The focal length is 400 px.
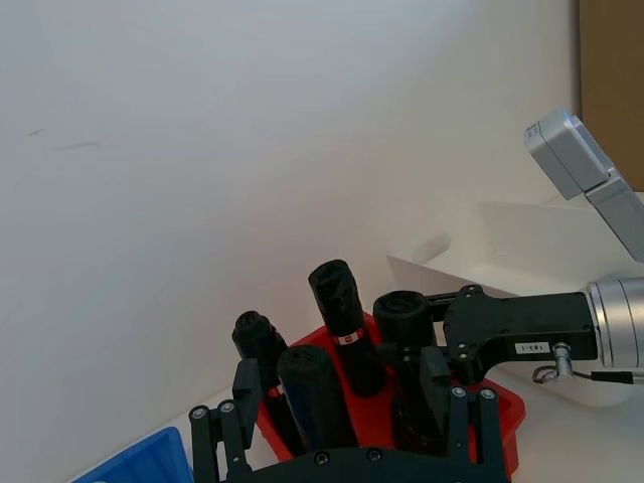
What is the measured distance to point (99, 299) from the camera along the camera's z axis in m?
0.442

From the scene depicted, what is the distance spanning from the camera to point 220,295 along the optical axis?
51.3 centimetres

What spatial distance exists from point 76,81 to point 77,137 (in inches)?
2.22

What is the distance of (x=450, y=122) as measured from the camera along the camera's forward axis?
651 millimetres

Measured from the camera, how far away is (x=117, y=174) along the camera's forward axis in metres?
0.432

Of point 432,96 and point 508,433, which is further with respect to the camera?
point 432,96

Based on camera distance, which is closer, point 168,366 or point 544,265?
point 168,366

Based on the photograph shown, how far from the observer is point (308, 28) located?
0.509m

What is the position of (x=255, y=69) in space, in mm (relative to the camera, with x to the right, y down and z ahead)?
(-84, -204, 486)

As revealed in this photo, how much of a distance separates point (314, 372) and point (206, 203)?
287mm

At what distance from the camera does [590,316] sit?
253 mm

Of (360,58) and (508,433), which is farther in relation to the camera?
(360,58)

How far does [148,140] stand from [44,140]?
97mm

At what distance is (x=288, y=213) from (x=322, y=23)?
0.254m

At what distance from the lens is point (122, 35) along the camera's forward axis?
0.414 meters

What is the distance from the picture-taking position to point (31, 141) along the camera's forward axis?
390 millimetres

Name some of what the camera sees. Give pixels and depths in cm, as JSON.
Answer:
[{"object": "blue box", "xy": [152, 458], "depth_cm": 38.7}, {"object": "white box", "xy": [523, 243], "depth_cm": 55.7}, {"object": "black roll", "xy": [317, 397], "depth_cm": 27.5}, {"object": "red bin", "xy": [512, 411], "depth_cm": 30.6}]

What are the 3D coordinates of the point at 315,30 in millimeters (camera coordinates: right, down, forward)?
(-11, -267, 514)
